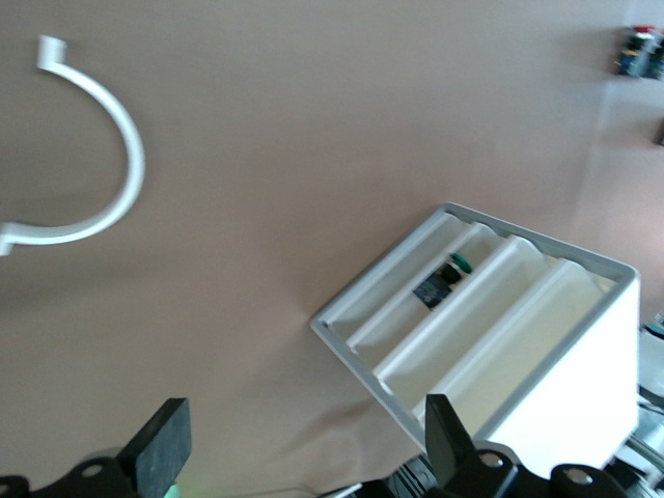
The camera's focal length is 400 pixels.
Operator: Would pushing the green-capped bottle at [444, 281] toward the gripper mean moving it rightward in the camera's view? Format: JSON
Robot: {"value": "no"}
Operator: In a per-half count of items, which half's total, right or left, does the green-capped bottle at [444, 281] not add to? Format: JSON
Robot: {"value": "left"}
